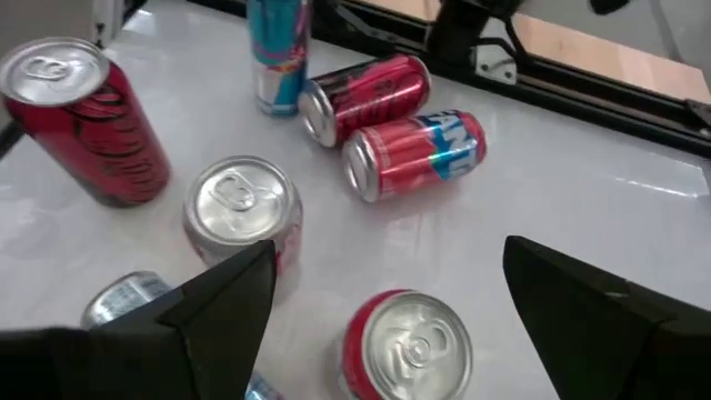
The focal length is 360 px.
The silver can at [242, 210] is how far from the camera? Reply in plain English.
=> The distance between the camera and the silver can at [242, 210] comes out to 18.4 centimetres.
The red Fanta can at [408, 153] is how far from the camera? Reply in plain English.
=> The distance between the camera and the red Fanta can at [408, 153] comes out to 29.8 centimetres.
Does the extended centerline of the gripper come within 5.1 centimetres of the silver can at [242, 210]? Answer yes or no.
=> no
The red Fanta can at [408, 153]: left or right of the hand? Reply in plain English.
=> In this image, the red Fanta can at [408, 153] sits on the gripper's right.
